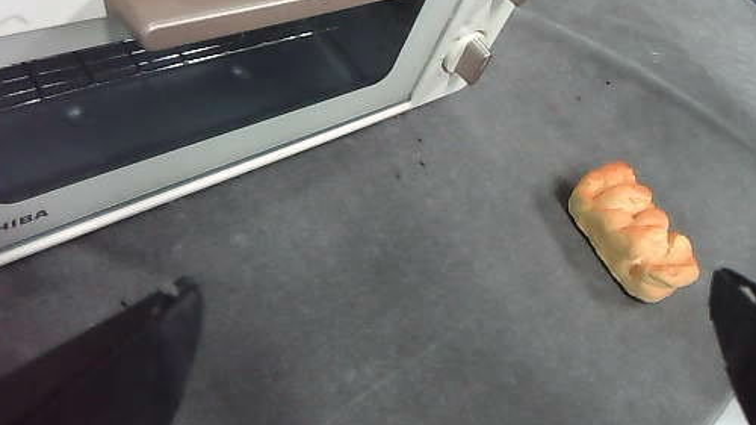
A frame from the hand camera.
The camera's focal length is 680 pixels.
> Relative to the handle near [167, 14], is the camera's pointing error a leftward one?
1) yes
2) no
2)
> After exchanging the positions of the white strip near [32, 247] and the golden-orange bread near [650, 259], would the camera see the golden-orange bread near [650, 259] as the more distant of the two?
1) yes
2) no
2)
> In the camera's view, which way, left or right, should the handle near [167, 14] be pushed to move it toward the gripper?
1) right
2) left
1)
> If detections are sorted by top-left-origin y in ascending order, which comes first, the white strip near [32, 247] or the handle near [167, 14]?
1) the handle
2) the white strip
1)
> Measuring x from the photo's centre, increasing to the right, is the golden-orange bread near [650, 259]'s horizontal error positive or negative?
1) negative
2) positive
2)
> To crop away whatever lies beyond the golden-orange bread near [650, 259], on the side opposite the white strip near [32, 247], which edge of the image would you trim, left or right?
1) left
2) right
2)
